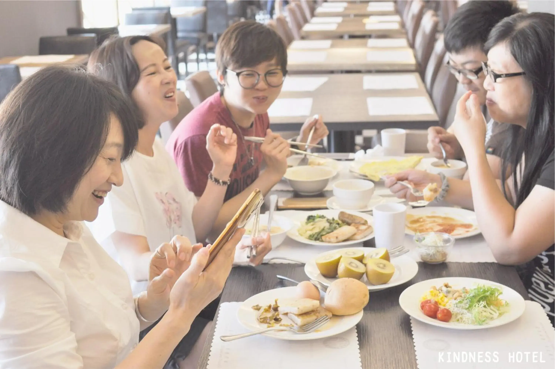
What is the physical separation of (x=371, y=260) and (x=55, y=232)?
650 mm

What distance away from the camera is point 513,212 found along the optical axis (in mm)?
1504

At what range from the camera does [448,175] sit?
210 centimetres

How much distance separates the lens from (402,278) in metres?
1.33

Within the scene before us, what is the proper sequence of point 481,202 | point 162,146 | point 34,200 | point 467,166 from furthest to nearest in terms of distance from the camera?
point 467,166 → point 162,146 → point 481,202 → point 34,200

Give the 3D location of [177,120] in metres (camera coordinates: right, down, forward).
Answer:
(-0.42, -0.27, 2.55)

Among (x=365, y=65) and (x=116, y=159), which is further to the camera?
(x=365, y=65)

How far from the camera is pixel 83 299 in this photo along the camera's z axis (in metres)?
1.07

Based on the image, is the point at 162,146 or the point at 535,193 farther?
the point at 162,146

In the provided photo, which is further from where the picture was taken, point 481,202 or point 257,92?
point 257,92

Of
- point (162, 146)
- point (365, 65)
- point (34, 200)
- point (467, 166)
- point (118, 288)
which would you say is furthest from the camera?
point (365, 65)

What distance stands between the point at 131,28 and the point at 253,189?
19.2 ft

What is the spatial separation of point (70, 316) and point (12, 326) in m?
0.13

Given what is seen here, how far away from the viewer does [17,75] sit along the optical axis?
12.5 ft

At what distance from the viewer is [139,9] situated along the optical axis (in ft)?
27.3

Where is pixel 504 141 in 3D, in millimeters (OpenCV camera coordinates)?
(724, -136, 1943)

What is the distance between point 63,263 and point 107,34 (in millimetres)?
1972

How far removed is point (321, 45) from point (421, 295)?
4.19 meters

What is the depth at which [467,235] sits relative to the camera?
1.58 meters

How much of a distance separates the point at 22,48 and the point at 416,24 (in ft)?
13.4

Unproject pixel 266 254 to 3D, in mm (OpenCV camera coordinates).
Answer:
(-27, 177, 1532)

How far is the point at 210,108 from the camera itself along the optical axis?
2.08 meters

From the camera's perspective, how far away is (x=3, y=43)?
576cm
